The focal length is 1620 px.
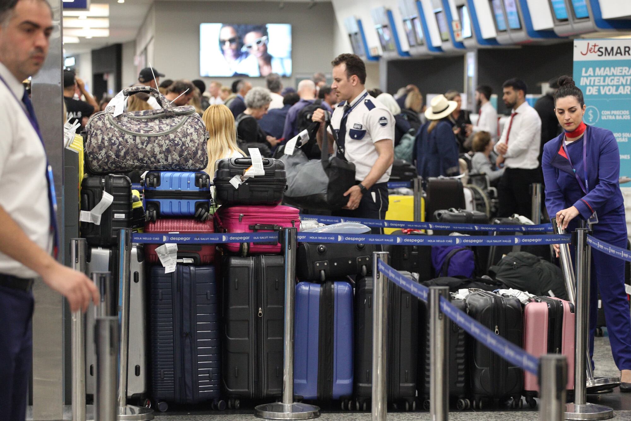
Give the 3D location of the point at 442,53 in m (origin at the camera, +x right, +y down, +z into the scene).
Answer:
(2.51, -3.12, 32.09)

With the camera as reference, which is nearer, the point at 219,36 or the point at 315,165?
the point at 315,165

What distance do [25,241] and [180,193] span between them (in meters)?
3.97

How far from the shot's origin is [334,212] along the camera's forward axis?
35.2 feet

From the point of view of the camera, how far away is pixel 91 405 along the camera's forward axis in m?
8.20

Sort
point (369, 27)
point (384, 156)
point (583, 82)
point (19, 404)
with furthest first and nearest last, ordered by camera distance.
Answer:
point (369, 27), point (583, 82), point (384, 156), point (19, 404)

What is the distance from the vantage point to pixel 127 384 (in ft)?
26.1

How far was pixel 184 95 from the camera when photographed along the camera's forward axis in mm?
15414

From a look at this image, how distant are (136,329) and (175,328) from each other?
0.66ft

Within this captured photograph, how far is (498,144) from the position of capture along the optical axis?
16812 mm

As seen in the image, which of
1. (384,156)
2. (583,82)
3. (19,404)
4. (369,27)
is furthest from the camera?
(369,27)

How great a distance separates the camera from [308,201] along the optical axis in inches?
401

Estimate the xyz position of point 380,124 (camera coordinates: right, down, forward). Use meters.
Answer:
(0.42, -0.55, 10.31)

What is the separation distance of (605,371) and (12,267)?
613 centimetres

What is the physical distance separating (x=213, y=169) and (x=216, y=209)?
116 centimetres

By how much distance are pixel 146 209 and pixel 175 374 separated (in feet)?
2.74

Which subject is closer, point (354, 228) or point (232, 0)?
point (354, 228)

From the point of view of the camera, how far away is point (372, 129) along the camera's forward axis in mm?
10344

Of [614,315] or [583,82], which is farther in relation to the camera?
[583,82]

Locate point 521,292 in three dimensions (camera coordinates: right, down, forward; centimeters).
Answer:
(112, 45, 879)

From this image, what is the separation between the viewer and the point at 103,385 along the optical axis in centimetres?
487

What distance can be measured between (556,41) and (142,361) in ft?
56.8

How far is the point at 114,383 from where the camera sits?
16.1ft
